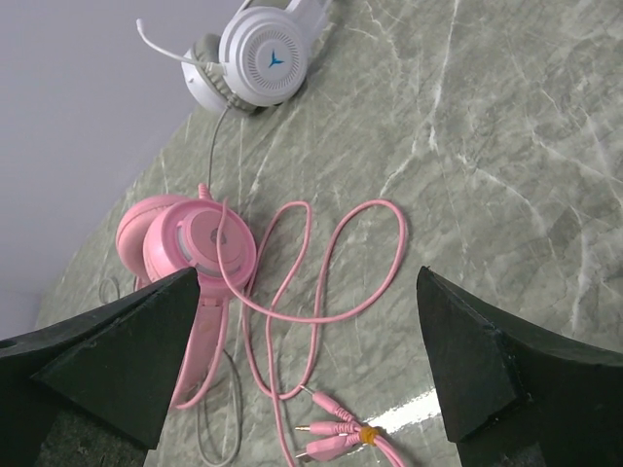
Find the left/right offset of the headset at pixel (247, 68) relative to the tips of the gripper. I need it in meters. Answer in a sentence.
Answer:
For the fingers to line up with the headset at pixel (247, 68), the hand should shift 0.069 meters to the left.
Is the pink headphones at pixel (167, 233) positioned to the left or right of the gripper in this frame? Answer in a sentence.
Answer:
Measured against the claw, the pink headphones at pixel (167, 233) lies left.
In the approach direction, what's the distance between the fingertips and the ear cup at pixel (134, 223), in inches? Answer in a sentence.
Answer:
Measured along the approach axis, the fingertips are short of the ear cup at pixel (134, 223) by 6.7 inches.
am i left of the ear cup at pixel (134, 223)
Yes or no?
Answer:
No
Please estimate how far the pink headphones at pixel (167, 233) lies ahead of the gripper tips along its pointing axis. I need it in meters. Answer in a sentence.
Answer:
Counting only the direction the gripper points, the pink headphones at pixel (167, 233) is ahead of the jaw tips by 0.128 meters.
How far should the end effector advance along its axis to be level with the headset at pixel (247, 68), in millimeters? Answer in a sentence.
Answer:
Moving straight along its axis, the tool tip reaches the level of the headset at pixel (247, 68) after 293 millimeters.
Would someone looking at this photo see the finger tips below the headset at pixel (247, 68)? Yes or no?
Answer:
Yes.
